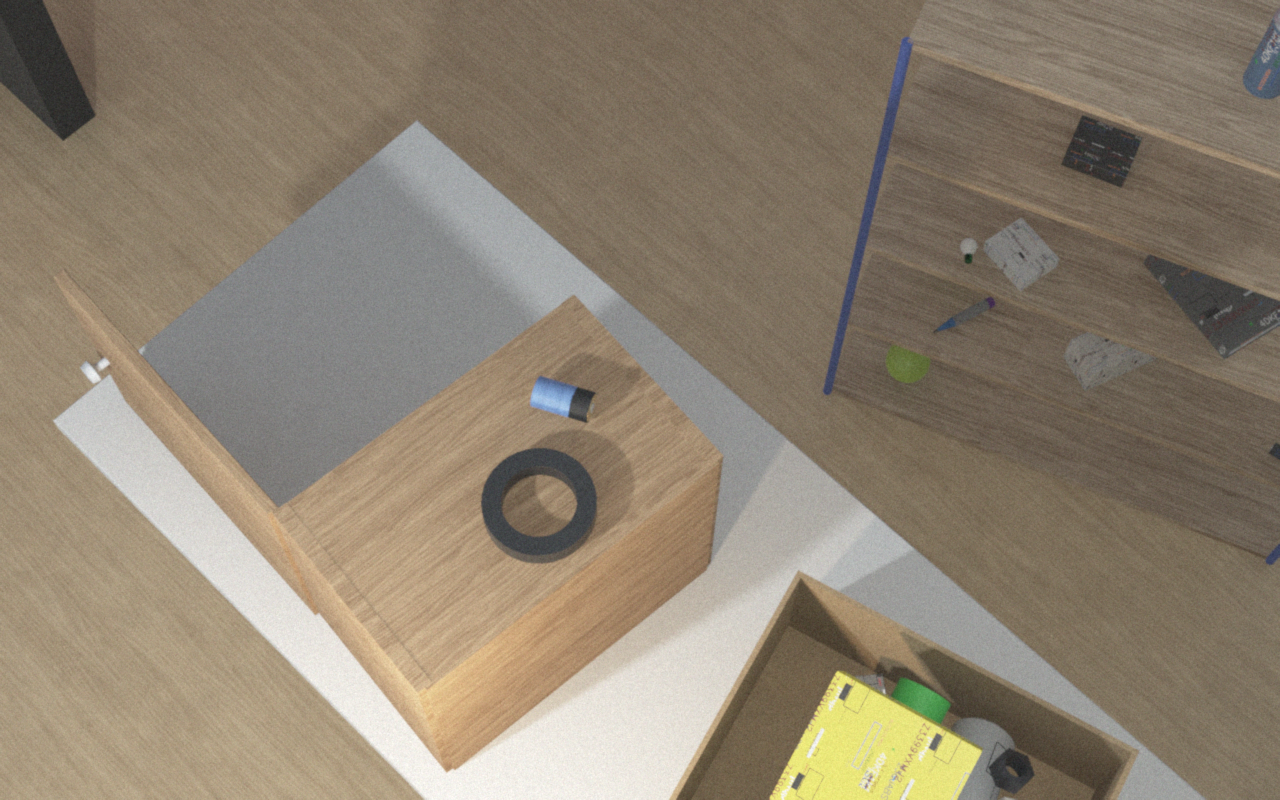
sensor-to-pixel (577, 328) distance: 2.0 m
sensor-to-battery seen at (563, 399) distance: 1.9 m
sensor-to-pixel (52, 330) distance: 3.4 m
